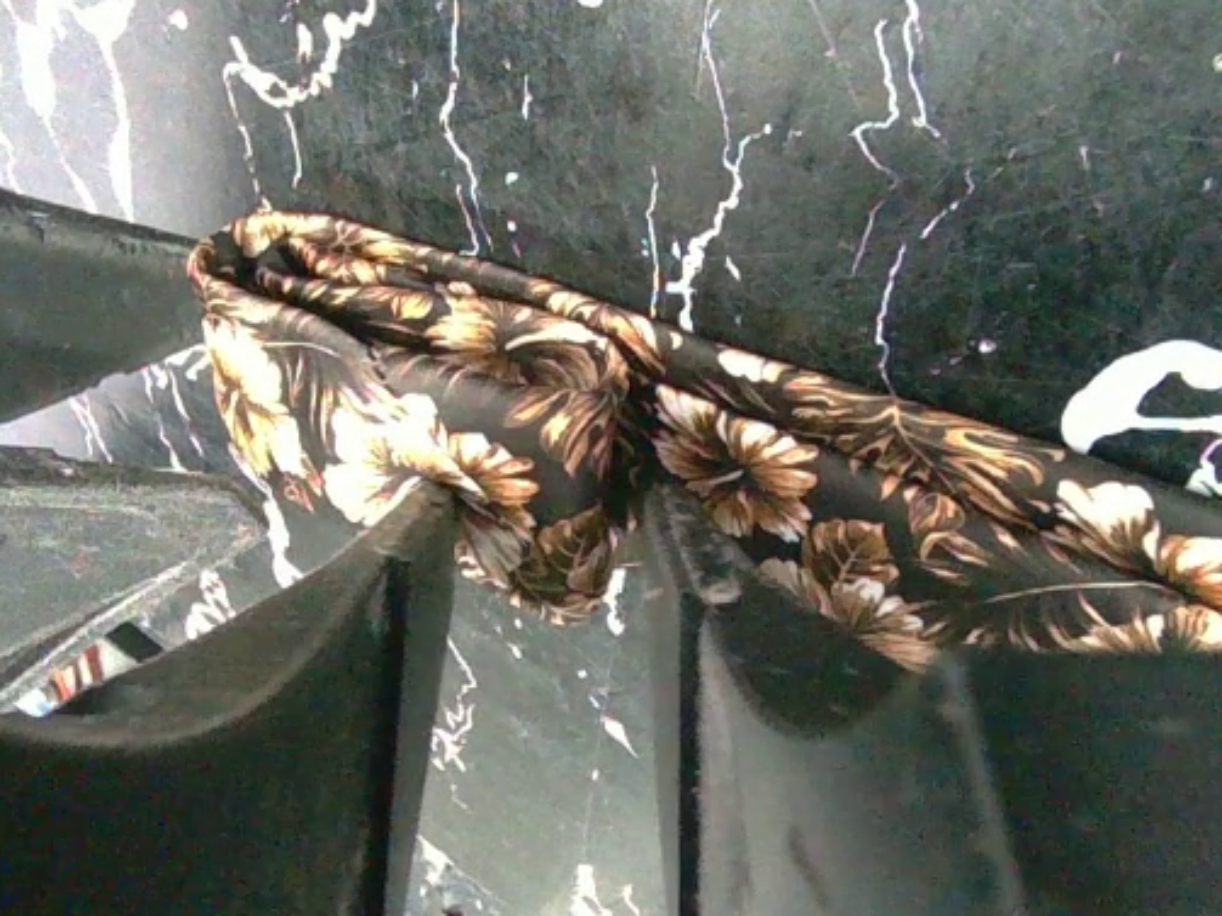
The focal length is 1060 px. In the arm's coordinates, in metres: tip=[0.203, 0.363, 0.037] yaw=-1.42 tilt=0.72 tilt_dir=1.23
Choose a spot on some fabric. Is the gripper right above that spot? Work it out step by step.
Fabric: pixel (419, 365)
Going straight down, the gripper lands at: (541, 507)
Error right in the picture: about -0.016 m
Error up in the picture: about 0.021 m
Picture right, in the arm's axes = (cos(yaw), sin(yaw)) = (cos(-1.42), sin(-1.42)) = (0.150, -0.989)
Picture up, in the arm's axes = (-sin(yaw), cos(yaw)) = (0.989, 0.150)
Move = error right * picture right + error up * picture up = -0.016 * (0.150, -0.989) + 0.021 * (0.989, 0.150) = (0.018, 0.019) m
Goal = tip + move = (0.203, 0.363) + (0.018, 0.019) = (0.221, 0.382) m
Length of the move = sqrt(0.018^2 + 0.019^2) = 0.026 m
Lined up (within 0.02 m)? 0.026 >= 0.02, so no
